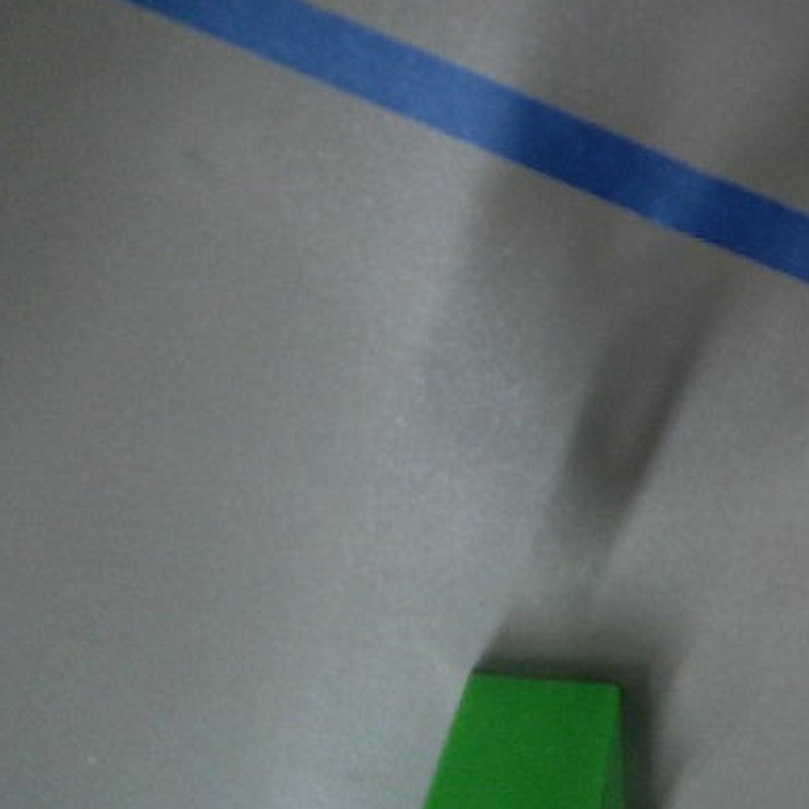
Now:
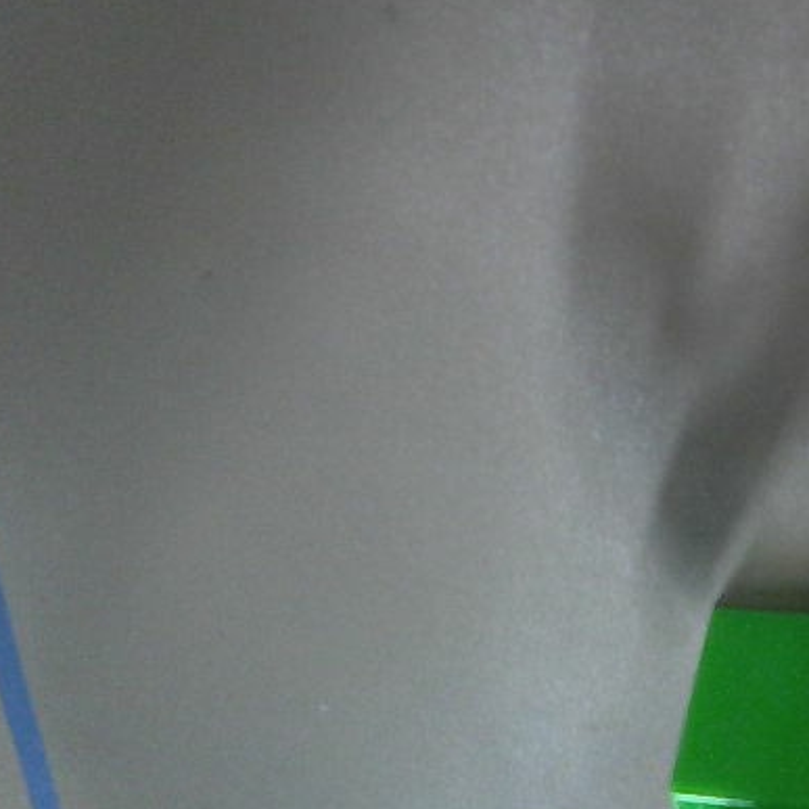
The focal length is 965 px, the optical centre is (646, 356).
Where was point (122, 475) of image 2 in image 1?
out of view
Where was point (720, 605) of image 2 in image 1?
[475, 673]
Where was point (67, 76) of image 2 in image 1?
out of view
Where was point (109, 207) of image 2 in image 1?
out of view
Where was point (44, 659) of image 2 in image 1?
out of view
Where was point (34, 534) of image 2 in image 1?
out of view
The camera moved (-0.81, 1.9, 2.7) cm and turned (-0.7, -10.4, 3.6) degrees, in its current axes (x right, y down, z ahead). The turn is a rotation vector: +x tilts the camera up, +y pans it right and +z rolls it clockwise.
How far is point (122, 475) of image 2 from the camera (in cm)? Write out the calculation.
Same point in image 1: out of view, so can't triangulate
Depth by eye ≈ 20.0 cm
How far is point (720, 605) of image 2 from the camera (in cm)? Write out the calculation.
Same point in image 1: (475, 673)
Lens distortion: small
Without the rotation = (475, 673) rotated by (0.7, 10.4, -3.6) degrees = (672, 660)
Parallax in y = 660 - 605 = 55 px
Pixels from centre = 660 - 356 = 304 px
Depth = (focal length × move down - pixels from centre × move ahead) / parallax = (965 × 1.9 - 304 × 2.7) / 55 = (1833.5 - 820.8) / 55 = 1012.7 / 55 = 18.4 cm
